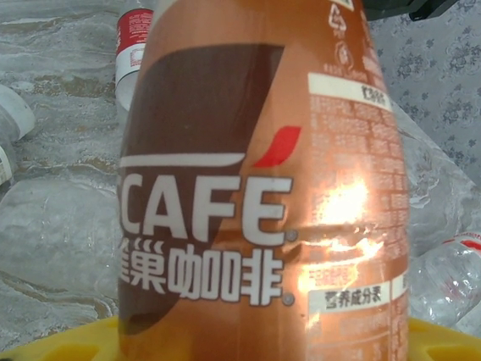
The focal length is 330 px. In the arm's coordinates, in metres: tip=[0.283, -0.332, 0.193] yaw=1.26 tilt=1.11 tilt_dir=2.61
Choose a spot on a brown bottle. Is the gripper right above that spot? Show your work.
Brown bottle: at (263, 190)
Where the gripper would land: (263, 328)
Gap right in the picture ≈ -0.021 m
Gap up in the picture ≈ 0.007 m
Picture right, in the arm's axes = (cos(yaw), sin(yaw)) = (cos(1.26), sin(1.26)) = (0.306, 0.952)
Picture up, in the arm's axes = (-sin(yaw), cos(yaw)) = (-0.952, 0.306)
Move = gap right · picture right + gap up · picture up = -0.021 · (0.306, 0.952) + 0.007 · (-0.952, 0.306) = (-0.013, -0.018) m
New position = tip + move = (0.283, -0.332) + (-0.013, -0.018) = (0.270, -0.350) m
Distance to move = √((-0.013)² + (-0.018)²) = 0.022 m
Lined up (within 0.02 m)? 0.022 ≥ 0.02, so no
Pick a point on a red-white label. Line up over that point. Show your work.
Red-white label: at (133, 24)
Where the gripper would land: (263, 328)
Gap right in the picture ≈ -0.090 m
Gap up in the picture ≈ 0.298 m
Picture right, in the arm's axes = (cos(yaw), sin(yaw)) = (cos(1.26), sin(1.26)) = (0.306, 0.952)
Picture up, in the arm's axes = (-sin(yaw), cos(yaw)) = (-0.952, 0.306)
Move = gap right · picture right + gap up · picture up = -0.090 · (0.306, 0.952) + 0.298 · (-0.952, 0.306) = (-0.311, 0.006) m
New position = tip + move = (0.283, -0.332) + (-0.311, 0.006) = (-0.028, -0.326) m
Distance to move = √((-0.311)² + 0.006²) = 0.311 m
Lined up already (within 0.02 m)? 0.311 ≥ 0.02, so no
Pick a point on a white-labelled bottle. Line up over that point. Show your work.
White-labelled bottle: at (9, 119)
Where the gripper would land: (263, 328)
Gap right in the picture ≈ -0.144 m
Gap up in the picture ≈ 0.162 m
Picture right, in the arm's axes = (cos(yaw), sin(yaw)) = (cos(1.26), sin(1.26)) = (0.306, 0.952)
Picture up, in the arm's axes = (-sin(yaw), cos(yaw)) = (-0.952, 0.306)
Move = gap right · picture right + gap up · picture up = -0.144 · (0.306, 0.952) + 0.162 · (-0.952, 0.306) = (-0.198, -0.088) m
New position = tip + move = (0.283, -0.332) + (-0.198, -0.088) = (0.085, -0.420) m
Distance to move = √((-0.198)² + (-0.088)²) = 0.217 m
Lined up already (within 0.02 m)? 0.217 ≥ 0.02, so no
